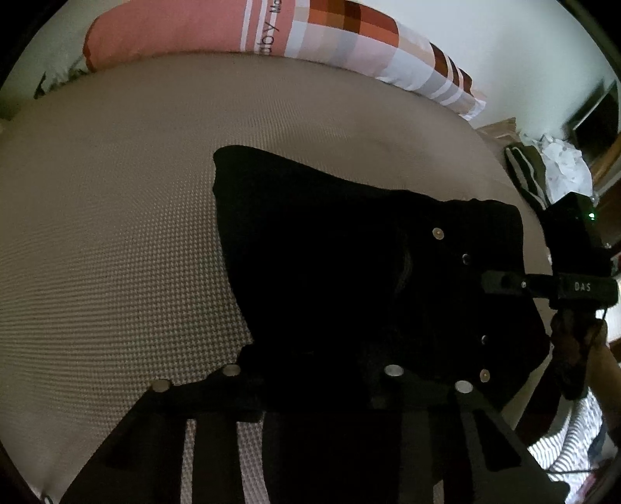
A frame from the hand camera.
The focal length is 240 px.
more remote of pixel (170, 90) and pixel (174, 221) - pixel (170, 90)
camera-to-pixel (225, 134) distance - 7.2 inches
distance from camera to pixel (198, 182) - 6.1 inches
Euclidean distance pixel (169, 86) to pixel (198, 182) - 7.3 inches
closer to camera (pixel (324, 73) vs pixel (169, 86)) - pixel (169, 86)
estimated depth of pixel (152, 151) - 6.0 inches
straight-line distance pixel (324, 73) to pixel (170, 90) - 9.7 inches
est. distance pixel (174, 221) to pixel (152, 151) - 3.2 inches
